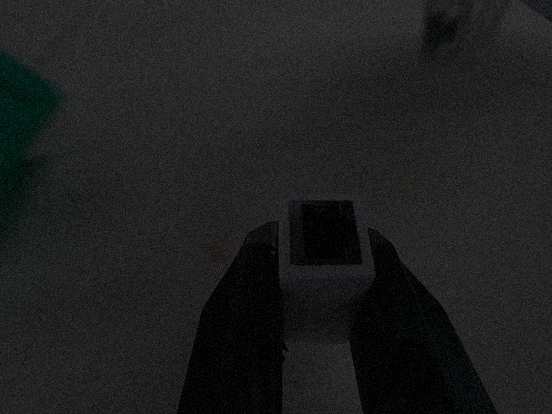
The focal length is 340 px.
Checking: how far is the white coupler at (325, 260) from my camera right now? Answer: It's 7.1 cm away.
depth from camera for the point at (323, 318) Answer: It's about 7.6 cm away.
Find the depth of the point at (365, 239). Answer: Approximately 7.0 cm.
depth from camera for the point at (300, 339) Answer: About 8.2 cm.
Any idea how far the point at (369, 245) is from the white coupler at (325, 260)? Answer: Roughly 0.9 cm.
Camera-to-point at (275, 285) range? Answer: It's 6.6 cm away.
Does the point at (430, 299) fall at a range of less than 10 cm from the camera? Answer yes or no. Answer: yes
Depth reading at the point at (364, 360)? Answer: Roughly 7.1 cm.
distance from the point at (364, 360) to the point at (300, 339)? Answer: About 1.7 cm.
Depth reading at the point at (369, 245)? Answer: 6.9 cm from the camera.
